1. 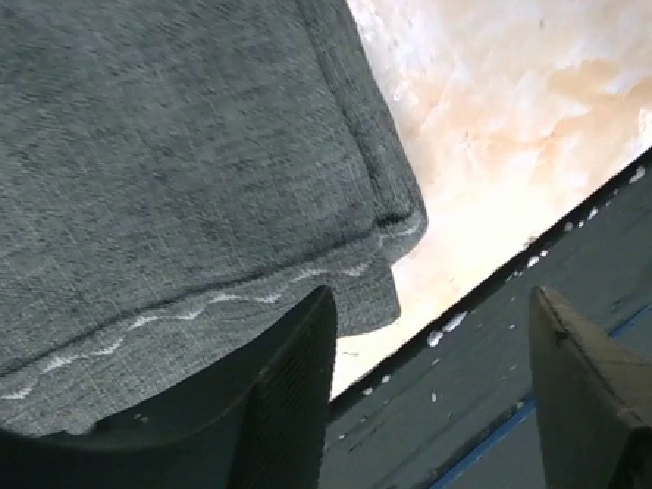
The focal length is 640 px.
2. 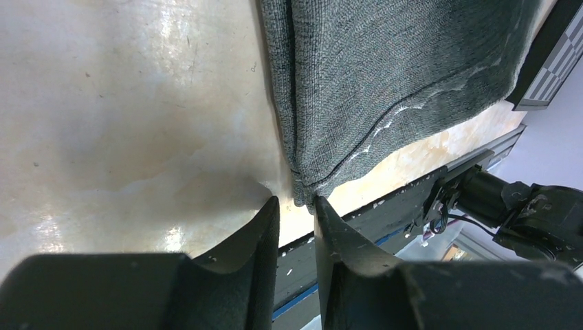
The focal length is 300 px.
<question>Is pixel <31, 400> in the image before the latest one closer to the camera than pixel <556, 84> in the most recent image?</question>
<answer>yes</answer>
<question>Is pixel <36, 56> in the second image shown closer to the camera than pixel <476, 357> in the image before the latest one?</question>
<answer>yes</answer>
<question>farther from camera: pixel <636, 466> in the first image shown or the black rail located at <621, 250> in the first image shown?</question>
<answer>the black rail located at <621, 250> in the first image shown</answer>
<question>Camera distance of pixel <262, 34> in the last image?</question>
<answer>about 0.097 m</answer>
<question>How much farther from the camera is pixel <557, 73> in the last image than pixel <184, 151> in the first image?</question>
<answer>0.237 m</answer>
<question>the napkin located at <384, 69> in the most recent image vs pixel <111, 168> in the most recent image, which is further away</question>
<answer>the napkin located at <384, 69> in the most recent image</answer>
